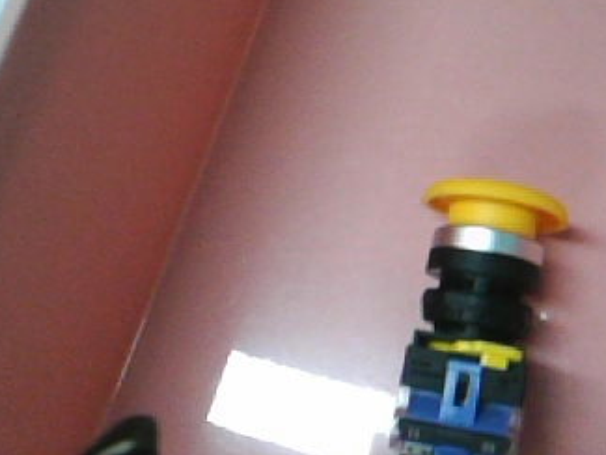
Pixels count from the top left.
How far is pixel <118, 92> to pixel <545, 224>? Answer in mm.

110 millimetres

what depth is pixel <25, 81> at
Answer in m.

0.18 metres

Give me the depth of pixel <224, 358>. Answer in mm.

258 millimetres

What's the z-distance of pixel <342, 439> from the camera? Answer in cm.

25 centimetres

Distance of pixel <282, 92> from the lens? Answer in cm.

27 centimetres

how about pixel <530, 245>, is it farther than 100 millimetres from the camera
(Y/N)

Y

